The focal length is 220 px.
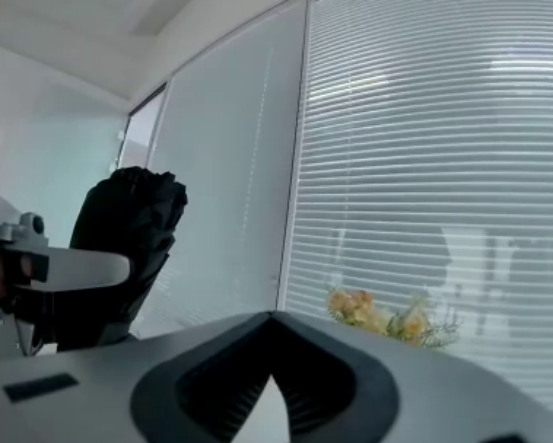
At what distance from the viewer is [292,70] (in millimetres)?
689

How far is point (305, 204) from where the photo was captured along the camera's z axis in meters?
0.60

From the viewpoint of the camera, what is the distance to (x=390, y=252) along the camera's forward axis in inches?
18.03

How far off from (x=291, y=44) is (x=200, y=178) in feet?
2.18

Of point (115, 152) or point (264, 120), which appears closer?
point (264, 120)

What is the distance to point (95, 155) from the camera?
5.512 feet

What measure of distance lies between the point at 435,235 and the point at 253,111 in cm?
72.5

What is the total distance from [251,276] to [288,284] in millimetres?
134

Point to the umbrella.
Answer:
[118, 235]

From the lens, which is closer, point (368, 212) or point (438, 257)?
point (438, 257)

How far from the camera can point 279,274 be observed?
0.62 meters

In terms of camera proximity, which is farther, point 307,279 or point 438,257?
point 307,279

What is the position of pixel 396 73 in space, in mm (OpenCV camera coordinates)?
(327, -406, 481)

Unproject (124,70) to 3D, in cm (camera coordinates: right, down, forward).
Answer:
(-167.4, -159.8, 182.5)

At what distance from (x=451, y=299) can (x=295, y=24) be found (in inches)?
42.76

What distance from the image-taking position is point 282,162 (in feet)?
2.18

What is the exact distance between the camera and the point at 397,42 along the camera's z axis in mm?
479

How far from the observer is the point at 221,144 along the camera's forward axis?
2.804ft
